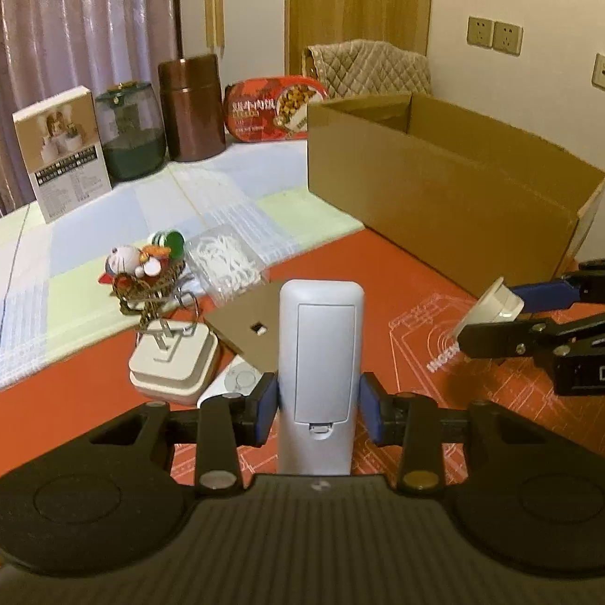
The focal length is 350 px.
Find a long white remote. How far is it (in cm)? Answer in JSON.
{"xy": [319, 313], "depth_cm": 14.1}
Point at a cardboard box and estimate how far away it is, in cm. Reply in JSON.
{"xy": [485, 200], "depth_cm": 26.6}
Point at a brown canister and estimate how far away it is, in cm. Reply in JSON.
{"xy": [190, 83], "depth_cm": 47.0}
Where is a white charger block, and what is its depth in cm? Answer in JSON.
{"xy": [178, 373], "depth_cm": 22.8}
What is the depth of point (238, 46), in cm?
75.6
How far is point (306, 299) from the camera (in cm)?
14.0
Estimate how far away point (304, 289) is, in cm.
14.1
